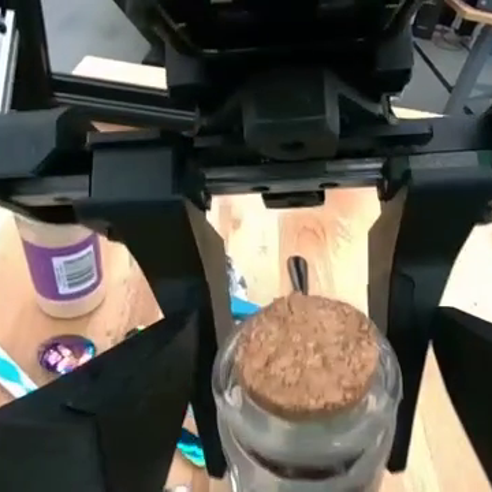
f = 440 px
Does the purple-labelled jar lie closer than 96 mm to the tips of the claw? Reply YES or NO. NO
